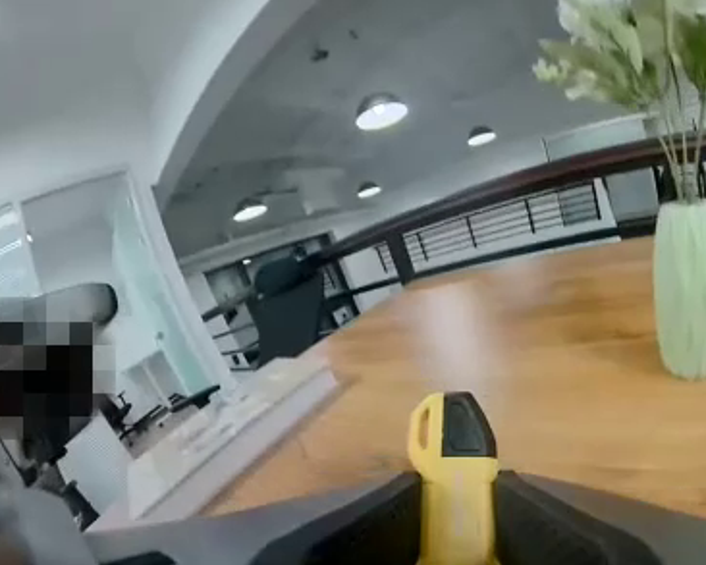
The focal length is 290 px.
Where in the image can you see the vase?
(693, 288)

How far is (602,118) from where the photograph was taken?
4.225 metres

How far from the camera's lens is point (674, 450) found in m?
0.089

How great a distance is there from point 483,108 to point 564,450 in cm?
695.2

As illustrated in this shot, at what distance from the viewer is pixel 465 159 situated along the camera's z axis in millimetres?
6273

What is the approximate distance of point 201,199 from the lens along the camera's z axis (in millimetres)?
5184

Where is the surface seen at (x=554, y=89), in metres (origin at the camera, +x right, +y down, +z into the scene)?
(3.531, -4.031, 4.422)

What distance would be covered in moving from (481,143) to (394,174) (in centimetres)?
228.5

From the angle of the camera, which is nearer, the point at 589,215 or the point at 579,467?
the point at 579,467

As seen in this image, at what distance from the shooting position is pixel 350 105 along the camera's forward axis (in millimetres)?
4928

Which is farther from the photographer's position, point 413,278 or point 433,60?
point 433,60

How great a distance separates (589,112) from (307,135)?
18.024 ft

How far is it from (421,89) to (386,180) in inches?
111.00

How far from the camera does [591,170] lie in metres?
0.619

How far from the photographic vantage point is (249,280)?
6963mm

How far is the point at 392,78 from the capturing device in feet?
14.431

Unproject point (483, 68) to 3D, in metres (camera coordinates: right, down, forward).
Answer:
(1.980, -3.951, 4.428)

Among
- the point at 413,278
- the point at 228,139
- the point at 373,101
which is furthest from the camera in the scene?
the point at 228,139
